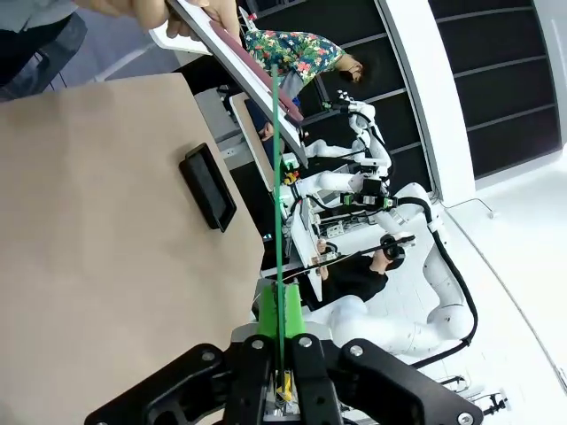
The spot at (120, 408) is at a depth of 73 mm.
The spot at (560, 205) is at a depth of 3319 mm.
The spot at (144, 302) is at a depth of 421 mm.
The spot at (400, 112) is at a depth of 4400 mm.
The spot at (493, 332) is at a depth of 2485 mm.
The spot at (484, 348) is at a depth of 2408 mm.
